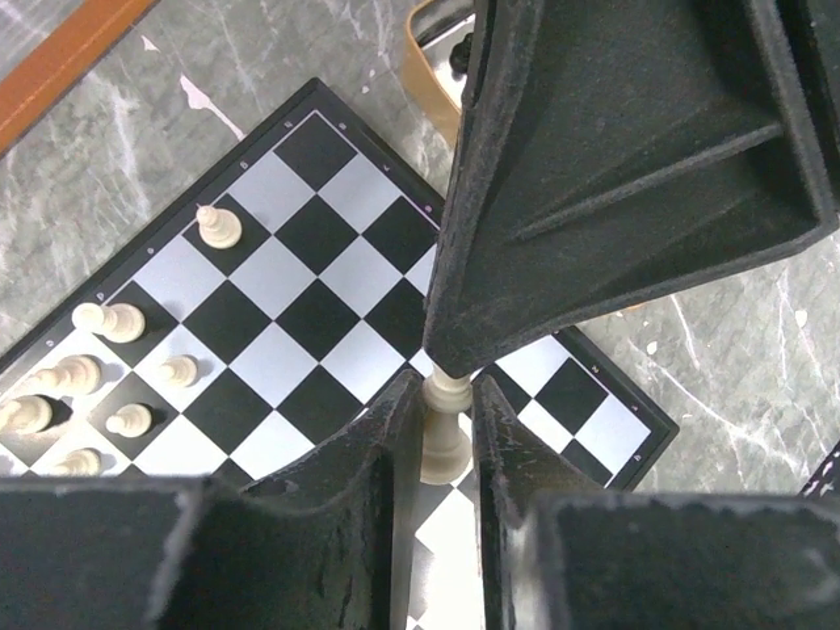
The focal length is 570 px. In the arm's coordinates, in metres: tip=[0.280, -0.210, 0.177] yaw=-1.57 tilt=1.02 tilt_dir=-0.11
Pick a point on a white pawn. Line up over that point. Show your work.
White pawn: at (131, 420)
Spot straight below the gripper: (449, 384)
Offset right in the picture ≈ -0.132 m
Offset up in the picture ≈ -0.018 m
Picture right, in the arm's axes = (cos(yaw), sin(yaw)) = (cos(-1.57), sin(-1.57)) = (0.001, -1.000)
Picture up, in the arm's axes = (-sin(yaw), cos(yaw)) = (1.000, 0.001)
Move = offset right × picture right + offset up × picture up = -0.132 × (0.001, -1.000) + (-0.018) × (1.000, 0.001) = (-0.018, 0.132) m
Goal = tip + move = (0.280, -0.210) + (-0.018, 0.132) = (0.262, -0.078) m
Distance to move = √((-0.018)² + 0.132²) = 0.133 m
Already lined up (within 0.02 m)? 0.133 ≥ 0.02, so no
